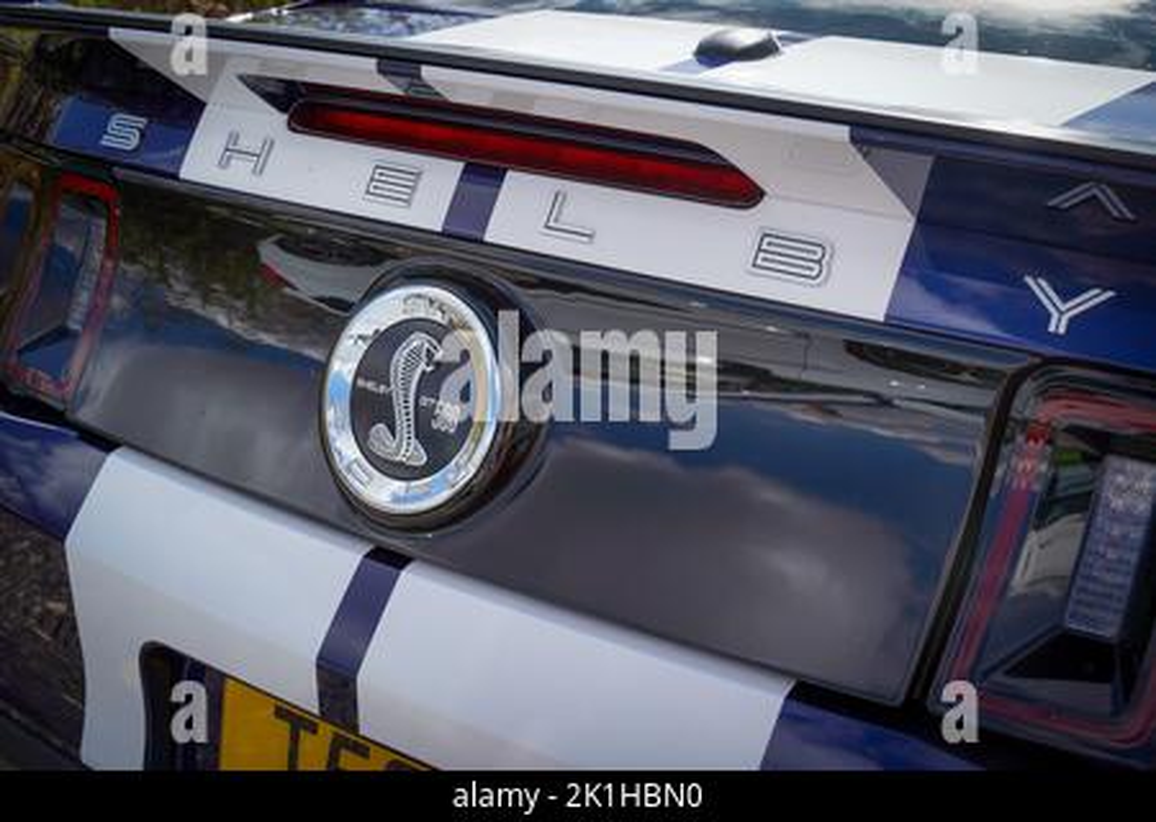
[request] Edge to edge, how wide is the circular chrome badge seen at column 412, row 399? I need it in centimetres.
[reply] 15.6 cm.
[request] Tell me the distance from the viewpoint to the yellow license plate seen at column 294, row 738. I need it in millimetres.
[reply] 1282 mm.
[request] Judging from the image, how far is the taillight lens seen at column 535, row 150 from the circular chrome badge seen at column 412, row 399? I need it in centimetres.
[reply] 18.6 cm.
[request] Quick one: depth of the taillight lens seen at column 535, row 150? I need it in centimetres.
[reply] 125.7 cm.
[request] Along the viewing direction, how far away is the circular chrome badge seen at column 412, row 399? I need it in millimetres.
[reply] 1271 mm.
